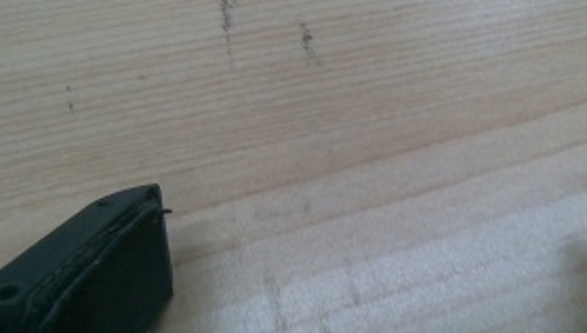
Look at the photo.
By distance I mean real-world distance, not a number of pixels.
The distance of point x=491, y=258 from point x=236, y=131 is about 7 cm.
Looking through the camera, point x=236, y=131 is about 12 cm away.
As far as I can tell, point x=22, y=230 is 11 cm from the camera.
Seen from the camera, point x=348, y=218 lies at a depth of 10 cm.
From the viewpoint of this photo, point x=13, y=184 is 12 cm away.
